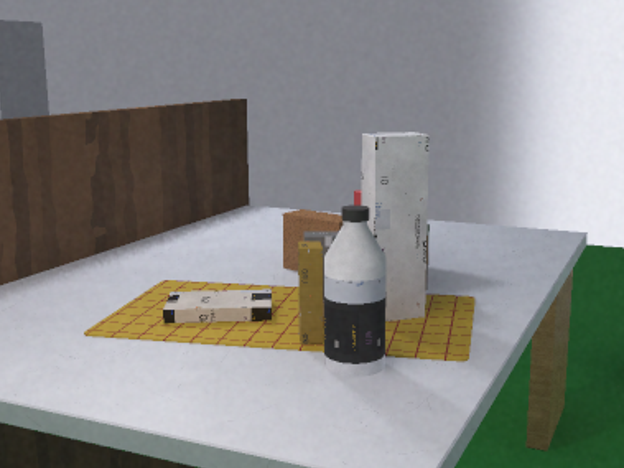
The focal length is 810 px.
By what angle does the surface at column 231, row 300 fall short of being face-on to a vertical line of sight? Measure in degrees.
1

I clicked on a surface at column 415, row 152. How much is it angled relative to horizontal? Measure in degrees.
90

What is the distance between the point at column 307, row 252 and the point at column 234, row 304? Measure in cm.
17.1

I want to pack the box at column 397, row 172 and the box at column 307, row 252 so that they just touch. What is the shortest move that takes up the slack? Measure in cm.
7.9

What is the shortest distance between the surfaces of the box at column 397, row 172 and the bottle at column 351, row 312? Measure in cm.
10.9

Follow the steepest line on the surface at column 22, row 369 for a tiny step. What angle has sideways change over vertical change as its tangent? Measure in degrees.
90

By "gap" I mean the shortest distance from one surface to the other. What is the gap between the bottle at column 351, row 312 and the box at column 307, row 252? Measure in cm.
3.8

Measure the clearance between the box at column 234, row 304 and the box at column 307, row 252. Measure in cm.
6.6

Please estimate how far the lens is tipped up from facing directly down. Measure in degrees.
78

